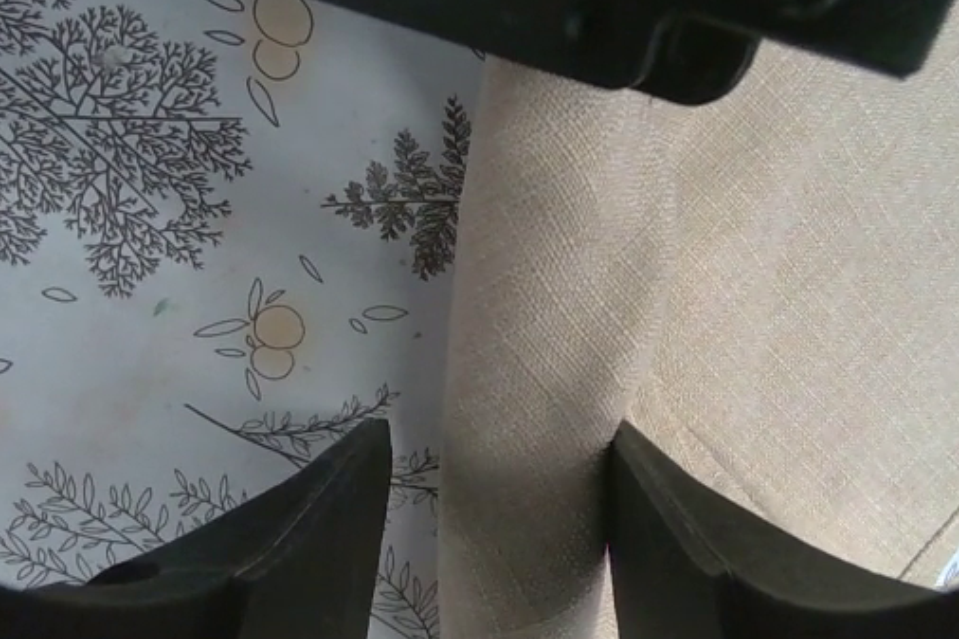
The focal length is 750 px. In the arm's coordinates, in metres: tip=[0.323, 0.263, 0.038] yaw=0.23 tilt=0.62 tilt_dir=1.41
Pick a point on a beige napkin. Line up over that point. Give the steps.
Beige napkin: at (831, 277)
Where the gripper would land: (494, 437)
Offset right in the image ≈ 0.094 m
Offset up in the image ≈ 0.022 m
Image right, in the arm's axes = (cos(yaw), sin(yaw)) = (cos(0.23), sin(0.23)) = (0.974, 0.228)
Image up, in the arm's axes = (-sin(yaw), cos(yaw)) = (-0.228, 0.974)
Move = offset right × image right + offset up × image up = 0.094 × (0.974, 0.228) + 0.022 × (-0.228, 0.974) = (0.087, 0.043) m
Target = tip + move = (0.323, 0.263) + (0.087, 0.043) = (0.410, 0.306) m
Distance to move = √(0.087² + 0.043²) = 0.097 m
Lined up before the move (within 0.02 m)? 0.097 ≥ 0.02, so no
